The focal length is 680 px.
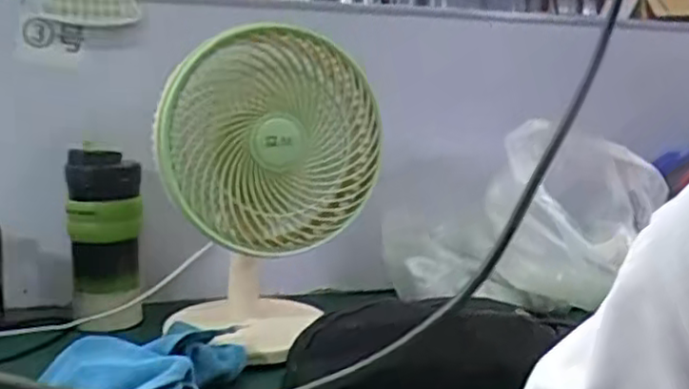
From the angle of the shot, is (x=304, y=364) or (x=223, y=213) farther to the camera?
(x=223, y=213)

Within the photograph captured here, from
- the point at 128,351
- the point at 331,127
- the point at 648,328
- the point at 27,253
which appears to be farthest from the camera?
the point at 27,253

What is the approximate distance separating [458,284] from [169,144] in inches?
16.33

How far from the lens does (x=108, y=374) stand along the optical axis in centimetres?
52.6

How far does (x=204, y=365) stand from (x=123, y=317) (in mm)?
246

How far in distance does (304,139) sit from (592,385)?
0.486m

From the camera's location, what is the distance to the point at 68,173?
31.26 inches

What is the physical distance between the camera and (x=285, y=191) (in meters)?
0.691

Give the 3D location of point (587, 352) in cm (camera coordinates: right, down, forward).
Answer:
(8.9, 5.8, 24.9)

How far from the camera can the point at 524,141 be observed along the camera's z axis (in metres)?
0.859

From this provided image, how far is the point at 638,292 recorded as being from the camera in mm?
239

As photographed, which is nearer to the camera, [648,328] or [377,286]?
[648,328]

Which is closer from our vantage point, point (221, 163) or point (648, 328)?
point (648, 328)

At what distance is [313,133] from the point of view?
698 millimetres

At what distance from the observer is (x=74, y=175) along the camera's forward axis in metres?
0.785

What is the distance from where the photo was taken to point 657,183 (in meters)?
0.867

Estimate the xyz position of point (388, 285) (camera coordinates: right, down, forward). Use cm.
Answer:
(6.5, 13.4, 100.5)

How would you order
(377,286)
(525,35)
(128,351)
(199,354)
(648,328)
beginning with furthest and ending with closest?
(525,35) → (377,286) → (199,354) → (128,351) → (648,328)

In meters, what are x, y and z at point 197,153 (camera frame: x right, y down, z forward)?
(-0.142, -0.040, 0.657)

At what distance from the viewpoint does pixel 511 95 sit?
113.7cm

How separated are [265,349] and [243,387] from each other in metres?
0.058

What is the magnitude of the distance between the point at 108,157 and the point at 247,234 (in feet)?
0.685

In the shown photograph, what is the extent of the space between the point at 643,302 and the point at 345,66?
51.4cm
